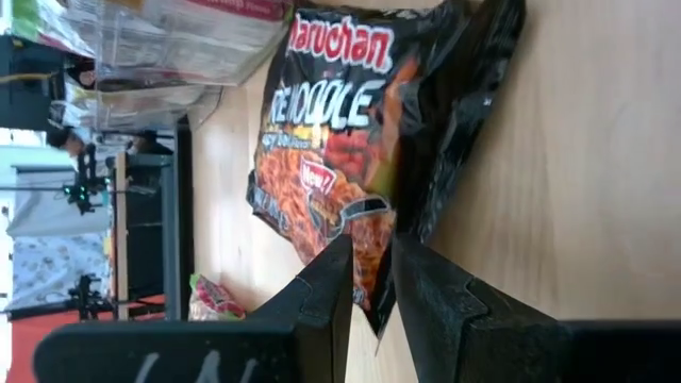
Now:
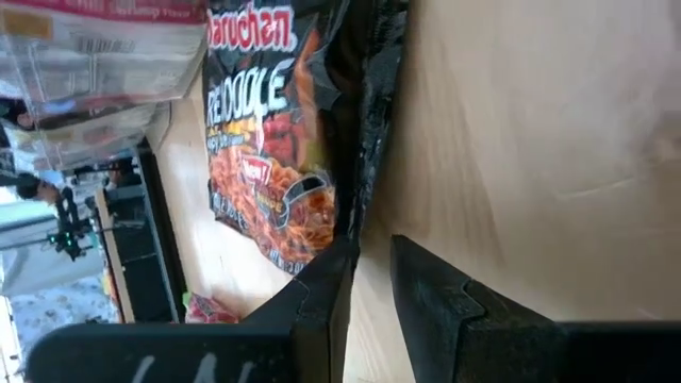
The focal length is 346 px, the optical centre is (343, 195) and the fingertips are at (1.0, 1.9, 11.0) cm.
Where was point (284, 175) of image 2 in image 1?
[348, 190]
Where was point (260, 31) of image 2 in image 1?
[352, 46]
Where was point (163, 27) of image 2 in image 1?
[243, 18]
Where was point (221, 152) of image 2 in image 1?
[277, 150]
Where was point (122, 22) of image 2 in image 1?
[208, 8]
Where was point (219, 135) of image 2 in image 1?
[279, 134]
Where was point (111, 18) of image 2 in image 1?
[199, 2]
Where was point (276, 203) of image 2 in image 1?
[331, 215]
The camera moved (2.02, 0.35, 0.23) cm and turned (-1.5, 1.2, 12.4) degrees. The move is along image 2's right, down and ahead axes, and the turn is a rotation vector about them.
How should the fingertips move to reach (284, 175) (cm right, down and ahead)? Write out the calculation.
In image 1: (348, 190)
Lens distortion: small
With the camera's turn undone = (348, 190) rotated by (1.5, -1.2, -12.4) degrees = (339, 181)
Parallax in x = 339 - 284 = 55 px
Pixels from centre = 339 - 343 = -4 px
Depth = (focal length * move right - pixels from centre * move ahead) / parallax = (346 * 2.02 - (-4) * 0.23) / 55 = (698.92 - (-0.92)) / 55 = 699.84 / 55 = 12.7 cm
Right of the camera = (x - centre x) * depth / focal length = (284 - 343) * 12.7 / 346 = -2.2 cm
Down from the camera = (y - centre y) * depth / focal length = (175 - 195) * 12.7 / 346 = -0.7 cm
Offset = (right, down, depth) - fingertips = (-2.2, -0.7, 12.7) - (1.0, 1.9, 11.0) = (-3.2, -2.6, 1.7) cm
Is that point where the fingertips would close? no
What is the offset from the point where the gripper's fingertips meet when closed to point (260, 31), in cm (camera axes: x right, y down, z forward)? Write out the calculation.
In image 1: (352, 46)
Lens distortion: small
With the camera's turn undone = (352, 46) rotated by (1.5, -1.2, -12.4) degrees = (311, 37)
Parallax in x = 311 - 260 = 51 px
Pixels from centre = 311 - 343 = -32 px
Depth = (focal length * move right - pixels from centre * move ahead) / parallax = (346 * 2.02 - (-32) * 0.23) / 51 = (698.92 - (-7.36)) / 51 = 706.28 / 51 = 13.8 cm
Right of the camera = (x - centre x) * depth / focal length = (260 - 343) * 13.8 / 346 = -3.3 cm
Down from the camera = (y - centre y) * depth / focal length = (31 - 195) * 13.8 / 346 = -6.5 cm
Offset = (right, down, depth) - fingertips = (-3.3, -6.5, 13.8) - (1.0, 1.9, 11.0) = (-4.3, -8.4, 2.8) cm
Is that point where the fingertips would close? no
